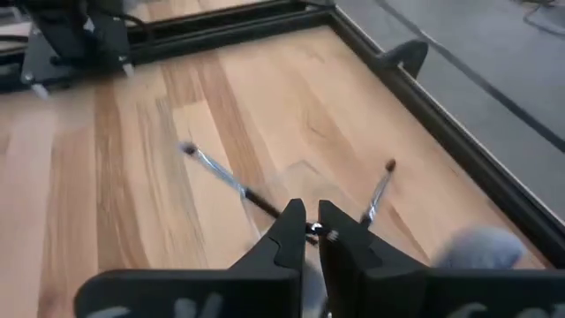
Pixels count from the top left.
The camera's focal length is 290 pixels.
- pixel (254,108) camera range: 34.4 cm
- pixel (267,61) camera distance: 39.9 cm
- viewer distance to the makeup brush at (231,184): 28.0 cm
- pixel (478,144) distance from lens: 29.2 cm
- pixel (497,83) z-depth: 171.0 cm
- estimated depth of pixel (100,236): 24.7 cm
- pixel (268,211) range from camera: 26.4 cm
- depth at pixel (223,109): 34.2 cm
